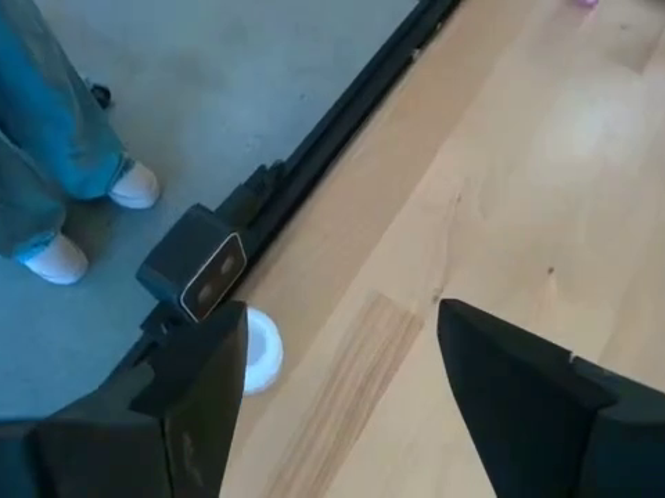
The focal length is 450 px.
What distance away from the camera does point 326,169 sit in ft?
0.966

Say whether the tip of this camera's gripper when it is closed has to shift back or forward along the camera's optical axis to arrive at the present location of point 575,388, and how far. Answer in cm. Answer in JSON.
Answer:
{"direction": "back", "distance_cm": 4.3}

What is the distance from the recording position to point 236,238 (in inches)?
8.57

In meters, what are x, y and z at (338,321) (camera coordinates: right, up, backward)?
(0.003, -0.041, -0.257)

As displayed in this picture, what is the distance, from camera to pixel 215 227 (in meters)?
0.210

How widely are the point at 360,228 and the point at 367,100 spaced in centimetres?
9.9

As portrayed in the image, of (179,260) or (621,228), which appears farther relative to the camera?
(621,228)

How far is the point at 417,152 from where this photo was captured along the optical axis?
30.5 centimetres

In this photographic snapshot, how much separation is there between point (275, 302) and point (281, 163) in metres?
0.089

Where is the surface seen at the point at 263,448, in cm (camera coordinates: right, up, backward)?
(-3.5, -10.2, -22.8)

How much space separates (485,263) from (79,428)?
266mm

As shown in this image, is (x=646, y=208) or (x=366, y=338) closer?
(x=366, y=338)

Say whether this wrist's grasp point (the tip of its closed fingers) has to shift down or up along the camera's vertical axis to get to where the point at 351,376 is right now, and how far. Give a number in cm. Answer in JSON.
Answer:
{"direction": "down", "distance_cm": 5.2}

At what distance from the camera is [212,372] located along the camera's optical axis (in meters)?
0.074

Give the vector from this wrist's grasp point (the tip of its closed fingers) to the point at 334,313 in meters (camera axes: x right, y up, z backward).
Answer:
(-0.003, -0.020, -0.148)

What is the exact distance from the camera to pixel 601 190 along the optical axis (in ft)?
1.006

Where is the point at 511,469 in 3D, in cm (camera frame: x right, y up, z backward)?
(3.1, -3.9, -8.1)

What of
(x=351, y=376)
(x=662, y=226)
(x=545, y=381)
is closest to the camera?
(x=545, y=381)

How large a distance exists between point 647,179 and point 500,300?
0.145m

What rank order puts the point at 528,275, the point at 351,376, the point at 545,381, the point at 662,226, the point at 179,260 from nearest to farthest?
the point at 545,381 < the point at 179,260 < the point at 351,376 < the point at 528,275 < the point at 662,226

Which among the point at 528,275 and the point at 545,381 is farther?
the point at 528,275

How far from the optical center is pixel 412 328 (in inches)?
10.20

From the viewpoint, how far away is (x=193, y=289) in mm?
206

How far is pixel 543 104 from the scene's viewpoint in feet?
1.083

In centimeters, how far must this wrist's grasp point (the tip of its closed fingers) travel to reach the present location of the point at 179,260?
11.9

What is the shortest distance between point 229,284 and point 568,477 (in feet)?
0.642

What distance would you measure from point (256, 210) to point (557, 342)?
0.189 meters
